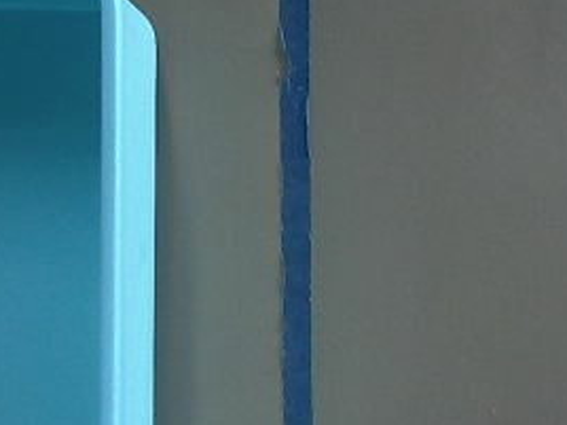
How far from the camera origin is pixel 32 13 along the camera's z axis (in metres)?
0.325

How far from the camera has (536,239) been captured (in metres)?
0.331

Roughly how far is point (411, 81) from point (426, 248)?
5.7 centimetres

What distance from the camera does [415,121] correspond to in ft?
1.074

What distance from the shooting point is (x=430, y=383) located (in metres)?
0.341

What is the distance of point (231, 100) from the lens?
329 mm

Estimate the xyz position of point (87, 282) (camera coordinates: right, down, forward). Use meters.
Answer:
(-0.065, 0.023, 0.336)

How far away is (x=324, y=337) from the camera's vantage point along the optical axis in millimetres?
340

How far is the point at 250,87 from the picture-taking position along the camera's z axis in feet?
1.078

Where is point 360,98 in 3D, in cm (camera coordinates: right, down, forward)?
(2.6, -3.8, 32.7)

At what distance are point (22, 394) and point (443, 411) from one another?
0.142 m

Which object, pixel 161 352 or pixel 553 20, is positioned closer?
pixel 553 20

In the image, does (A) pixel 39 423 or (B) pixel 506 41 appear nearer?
(B) pixel 506 41

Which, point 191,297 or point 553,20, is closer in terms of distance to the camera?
point 553,20

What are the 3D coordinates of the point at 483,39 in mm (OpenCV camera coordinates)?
(67, -58, 322)

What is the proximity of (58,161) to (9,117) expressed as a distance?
0.022 m

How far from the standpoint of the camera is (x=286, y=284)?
1.109 ft

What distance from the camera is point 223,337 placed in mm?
342

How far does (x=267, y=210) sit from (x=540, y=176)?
0.094 meters

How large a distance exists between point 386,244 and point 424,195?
0.069ft

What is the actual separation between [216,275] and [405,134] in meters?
0.080
